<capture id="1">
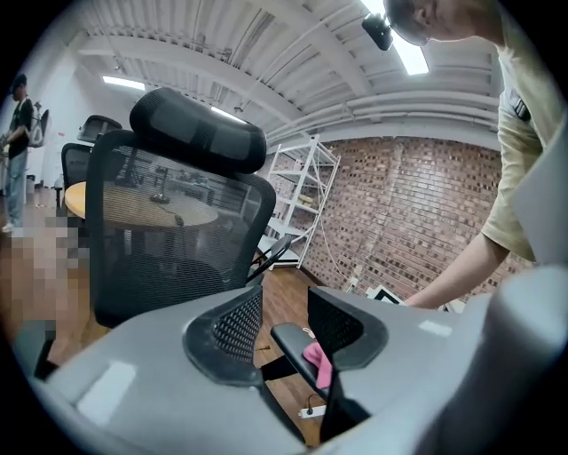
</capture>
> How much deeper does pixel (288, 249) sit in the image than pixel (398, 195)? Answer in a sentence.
Behind pixel (398, 195), at a greater camera distance, sits pixel (288, 249), by 1.18 meters.
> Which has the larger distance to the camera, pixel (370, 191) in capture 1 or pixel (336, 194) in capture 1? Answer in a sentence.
Measured from the camera, the farther of pixel (370, 191) in capture 1 and pixel (336, 194) in capture 1 is pixel (336, 194) in capture 1.
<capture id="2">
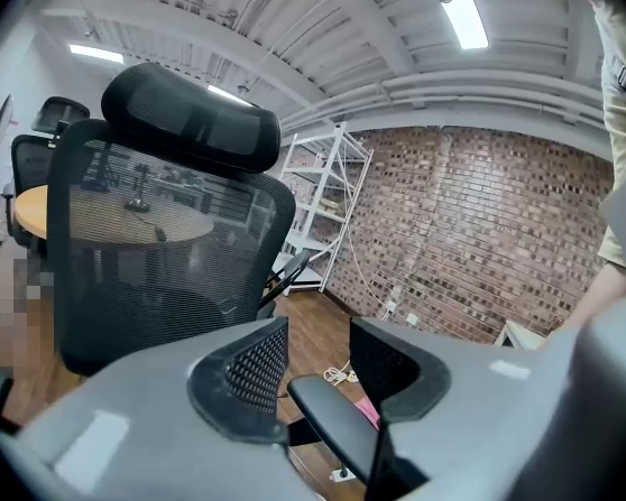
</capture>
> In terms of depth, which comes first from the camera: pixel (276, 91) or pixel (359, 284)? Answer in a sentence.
Of the two, pixel (276, 91) and pixel (359, 284), the one nearest the camera is pixel (359, 284).
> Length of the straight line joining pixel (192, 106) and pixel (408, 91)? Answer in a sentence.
Going straight from pixel (192, 106) to pixel (408, 91) covers 2.11 meters.
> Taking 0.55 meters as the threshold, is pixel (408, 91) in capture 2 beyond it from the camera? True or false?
true
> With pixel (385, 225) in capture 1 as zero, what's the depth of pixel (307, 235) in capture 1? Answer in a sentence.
The front-to-back separation from pixel (385, 225) in capture 1 back to pixel (307, 235) in capture 1 is 0.84 meters.
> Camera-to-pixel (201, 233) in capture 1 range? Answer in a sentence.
The z-distance from the camera to pixel (201, 233) in capture 1 is 0.30 meters.
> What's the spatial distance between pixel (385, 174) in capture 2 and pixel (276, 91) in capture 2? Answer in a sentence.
The straight-line distance between pixel (385, 174) in capture 2 and pixel (276, 91) in capture 2 is 2.65 meters.
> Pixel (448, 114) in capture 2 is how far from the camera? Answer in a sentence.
Seen from the camera, pixel (448, 114) in capture 2 lies at a depth of 1.19 meters.
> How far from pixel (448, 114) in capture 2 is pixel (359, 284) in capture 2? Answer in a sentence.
Between pixel (359, 284) in capture 2 and pixel (448, 114) in capture 2, the distance is 2.20 meters.
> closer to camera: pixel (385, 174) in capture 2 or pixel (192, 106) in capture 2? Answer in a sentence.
For pixel (385, 174) in capture 2 versus pixel (192, 106) in capture 2, closer to the camera is pixel (192, 106) in capture 2.
